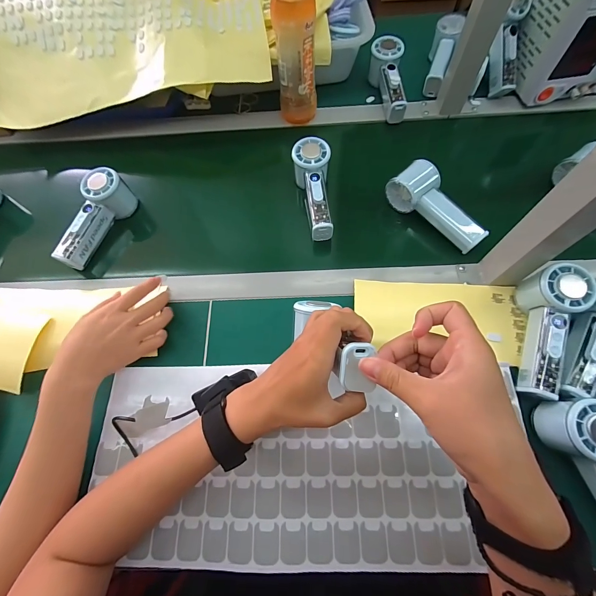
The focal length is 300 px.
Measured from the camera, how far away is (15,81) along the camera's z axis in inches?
20.43

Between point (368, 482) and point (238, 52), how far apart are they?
634 mm

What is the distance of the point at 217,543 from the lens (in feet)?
0.991

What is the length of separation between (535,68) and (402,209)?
1.110ft

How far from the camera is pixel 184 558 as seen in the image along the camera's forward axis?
0.301 m

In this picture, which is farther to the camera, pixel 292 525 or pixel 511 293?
pixel 511 293

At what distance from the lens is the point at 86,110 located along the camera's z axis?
0.504 m

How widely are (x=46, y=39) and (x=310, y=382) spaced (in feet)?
2.355

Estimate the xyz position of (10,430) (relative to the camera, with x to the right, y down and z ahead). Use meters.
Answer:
(-0.357, 0.165, 0.372)

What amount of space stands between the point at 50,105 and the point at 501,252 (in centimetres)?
73.0

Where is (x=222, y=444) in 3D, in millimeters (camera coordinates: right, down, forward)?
(-67, 131, 268)

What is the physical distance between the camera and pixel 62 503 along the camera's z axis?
31.0 cm

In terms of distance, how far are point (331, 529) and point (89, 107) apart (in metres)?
0.699

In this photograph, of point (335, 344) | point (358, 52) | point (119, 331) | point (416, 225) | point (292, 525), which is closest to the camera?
point (335, 344)

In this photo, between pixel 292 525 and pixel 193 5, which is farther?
pixel 193 5

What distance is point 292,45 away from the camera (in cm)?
43.6

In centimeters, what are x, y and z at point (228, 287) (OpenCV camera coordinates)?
(-10.3, -1.5, 44.2)

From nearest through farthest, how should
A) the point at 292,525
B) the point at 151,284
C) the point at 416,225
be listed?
the point at 292,525
the point at 151,284
the point at 416,225

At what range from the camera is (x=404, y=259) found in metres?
0.894

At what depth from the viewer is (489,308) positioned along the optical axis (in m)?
0.391

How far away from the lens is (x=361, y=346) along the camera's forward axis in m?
0.241

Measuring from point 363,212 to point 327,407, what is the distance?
1.026 m

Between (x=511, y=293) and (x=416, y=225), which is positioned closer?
(x=511, y=293)
